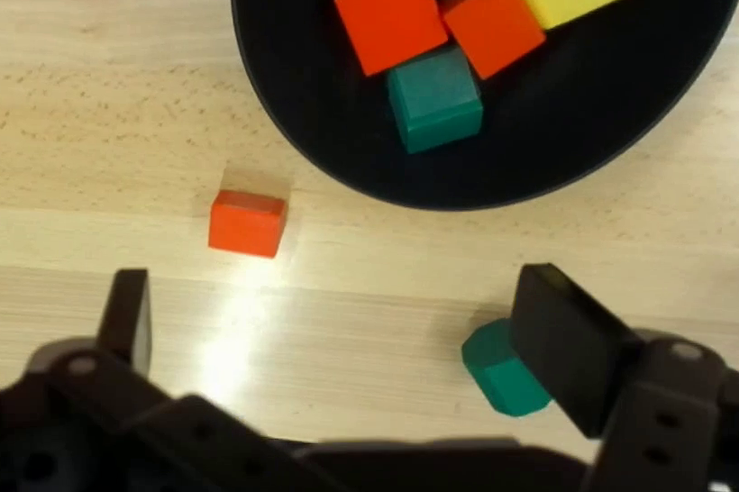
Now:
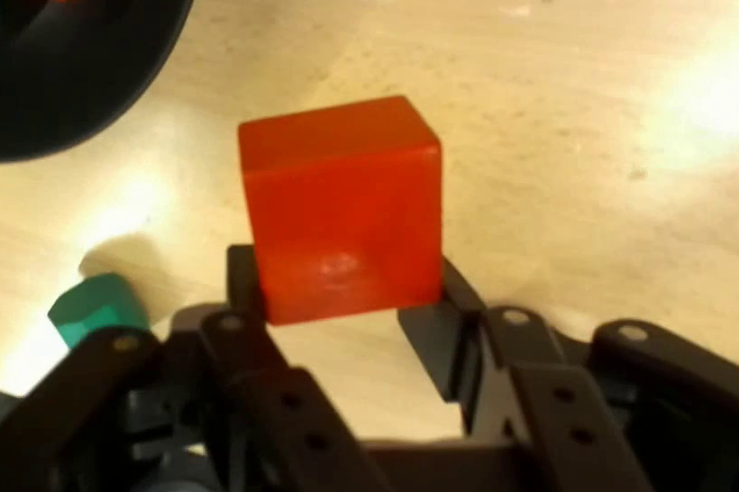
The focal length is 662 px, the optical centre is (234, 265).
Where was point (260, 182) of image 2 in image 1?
moved
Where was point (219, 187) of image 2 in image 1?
[610, 223]
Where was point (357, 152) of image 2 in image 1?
out of view
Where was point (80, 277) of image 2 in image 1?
[473, 327]
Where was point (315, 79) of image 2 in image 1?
[707, 116]
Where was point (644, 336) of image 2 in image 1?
on the gripper
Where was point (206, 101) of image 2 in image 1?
hidden
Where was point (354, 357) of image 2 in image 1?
out of view
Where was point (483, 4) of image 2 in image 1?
out of view
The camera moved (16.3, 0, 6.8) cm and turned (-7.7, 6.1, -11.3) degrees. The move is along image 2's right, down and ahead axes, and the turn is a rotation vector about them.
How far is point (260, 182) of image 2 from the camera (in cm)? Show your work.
Match in image 1: it moved, so can't triangulate
Depth: about 12.5 cm
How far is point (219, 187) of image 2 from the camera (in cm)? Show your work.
Match in image 1: (610, 223)
Lens distortion: small
Corrected for the turn = (610, 223) rotated by (7.7, -6.1, 11.3) degrees = (535, 203)
Parallax in x = 535 - 219 = 316 px
Pixels from centre = 535 - 234 = 301 px
Depth = (focal length * move right - pixels from centre * move ahead) / parallax = (662 * 16.3 - 301 * 6.8) / 316 = (10790.6 - 2046.8) / 316 = 8743.8 / 316 = 27.7 cm
